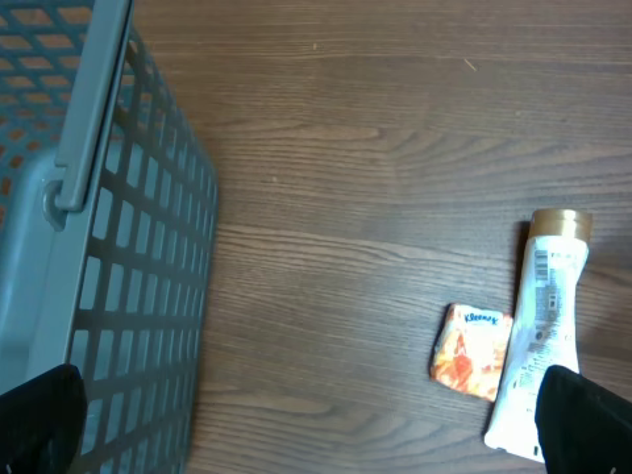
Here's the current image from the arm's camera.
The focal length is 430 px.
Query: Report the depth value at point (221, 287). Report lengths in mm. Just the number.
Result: 445
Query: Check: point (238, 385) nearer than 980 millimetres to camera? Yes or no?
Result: yes
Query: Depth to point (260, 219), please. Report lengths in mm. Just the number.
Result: 456
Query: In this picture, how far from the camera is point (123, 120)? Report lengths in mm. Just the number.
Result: 241
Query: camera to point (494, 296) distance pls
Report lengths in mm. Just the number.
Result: 409
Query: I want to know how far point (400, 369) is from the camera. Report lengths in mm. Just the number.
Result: 406
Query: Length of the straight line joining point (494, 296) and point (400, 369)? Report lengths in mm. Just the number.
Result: 112
